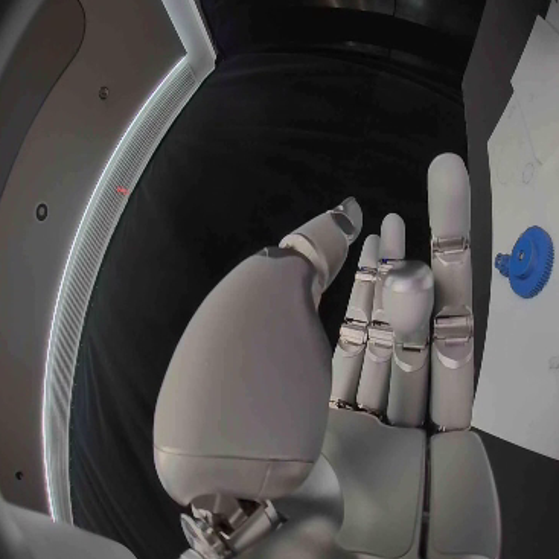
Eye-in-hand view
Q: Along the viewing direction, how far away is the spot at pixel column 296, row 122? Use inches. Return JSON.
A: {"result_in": 29.9}
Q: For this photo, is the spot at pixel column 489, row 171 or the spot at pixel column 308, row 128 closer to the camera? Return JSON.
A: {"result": "spot at pixel column 489, row 171"}
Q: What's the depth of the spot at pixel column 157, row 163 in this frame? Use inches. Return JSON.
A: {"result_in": 45.2}
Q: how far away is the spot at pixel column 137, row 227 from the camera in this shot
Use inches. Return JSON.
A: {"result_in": 39.6}
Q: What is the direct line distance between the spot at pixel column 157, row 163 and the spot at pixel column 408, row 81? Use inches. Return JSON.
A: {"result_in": 55.9}
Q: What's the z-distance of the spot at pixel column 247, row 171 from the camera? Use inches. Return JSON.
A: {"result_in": 30.6}
